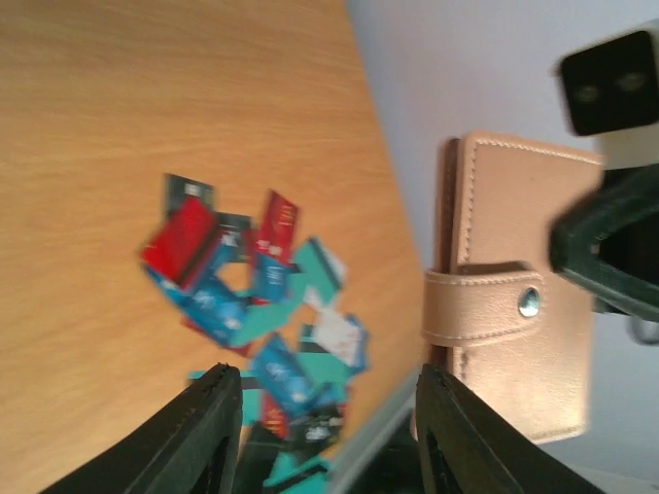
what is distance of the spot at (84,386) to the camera 305 millimeters.
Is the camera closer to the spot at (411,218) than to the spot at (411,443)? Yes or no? No.
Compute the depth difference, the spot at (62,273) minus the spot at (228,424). 218 millimeters.
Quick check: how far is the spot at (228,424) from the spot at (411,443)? 563 millimeters.
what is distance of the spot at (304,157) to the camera 549 millimeters.
